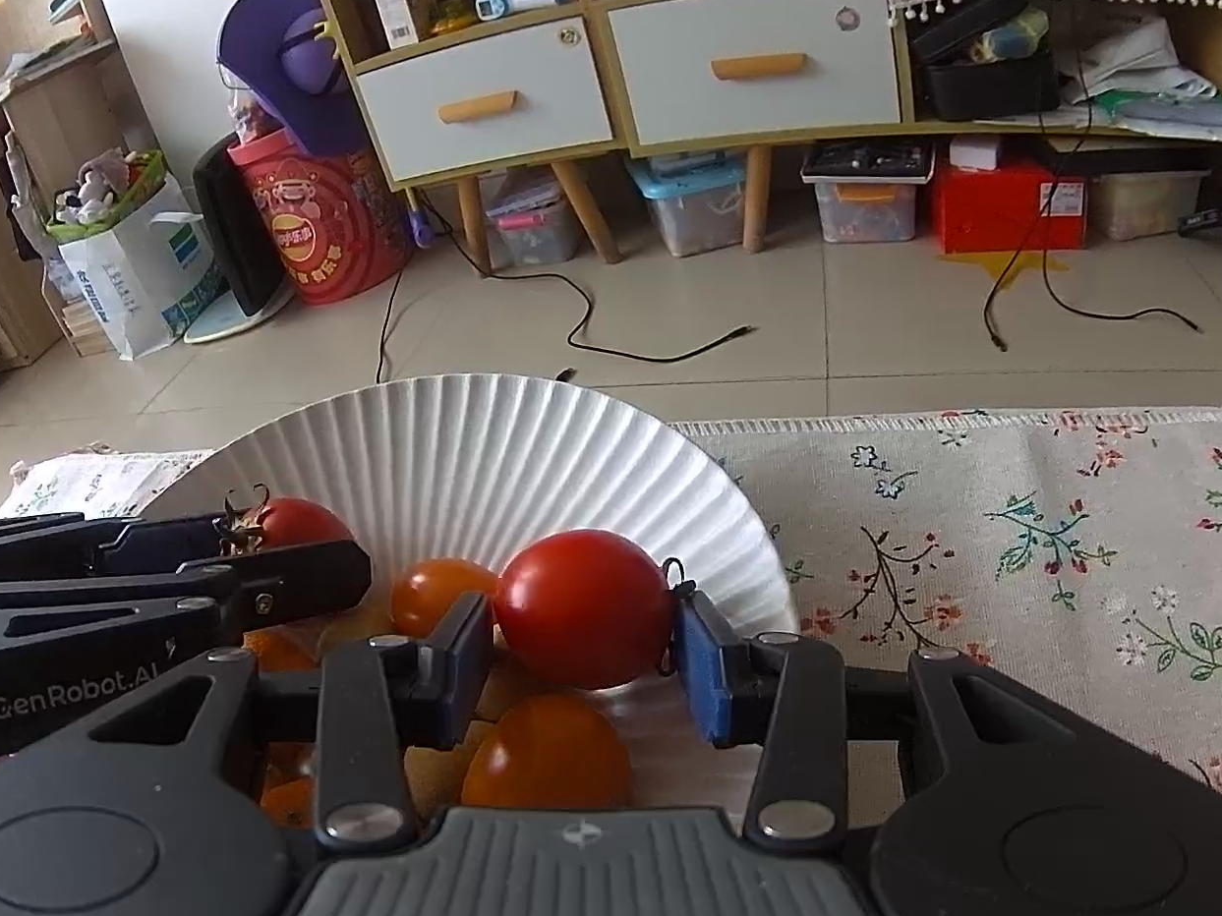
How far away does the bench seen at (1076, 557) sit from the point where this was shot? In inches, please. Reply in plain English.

In camera coordinates, the bench seen at (1076, 557) has a depth of 6.8 in.

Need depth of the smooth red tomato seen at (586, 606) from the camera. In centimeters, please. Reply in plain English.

The smooth red tomato seen at (586, 606) is at a depth of 12.7 cm.

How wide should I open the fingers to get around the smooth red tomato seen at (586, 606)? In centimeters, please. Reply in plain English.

The width across the smooth red tomato seen at (586, 606) works out to 3.2 cm.

